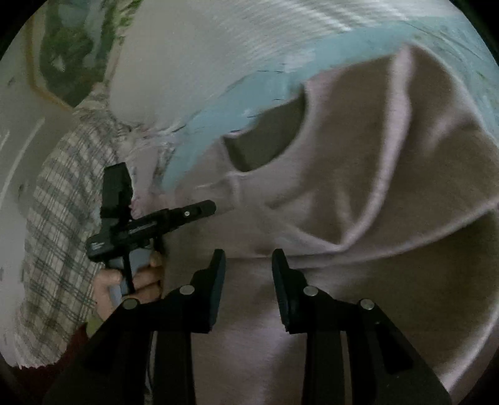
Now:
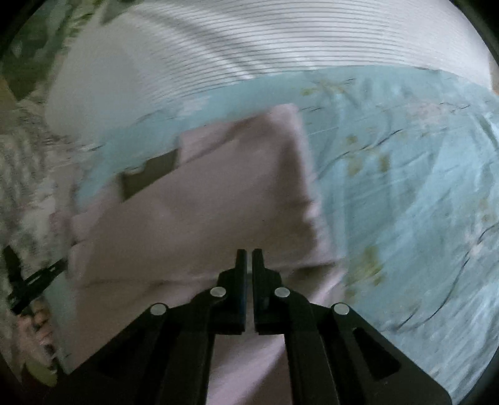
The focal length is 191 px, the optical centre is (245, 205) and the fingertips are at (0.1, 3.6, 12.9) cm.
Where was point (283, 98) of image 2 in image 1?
[401, 41]
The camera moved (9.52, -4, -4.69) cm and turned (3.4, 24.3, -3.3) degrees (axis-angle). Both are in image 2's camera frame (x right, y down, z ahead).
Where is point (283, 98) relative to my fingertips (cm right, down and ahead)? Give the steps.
Same point in image 1: (401, 41)
Lens distortion: too large to triangulate
Depth ≈ 24.8 cm
Right of the camera ≈ 5.7 cm
Down from the camera ≈ -16.0 cm
From the fingertips = (right, down, depth) - fingertips = (5.7, -16.0, 24.8) - (0.1, 3.6, 12.9) = (5.6, -19.6, 11.9) cm
Would closing now pinch that exact spot? no
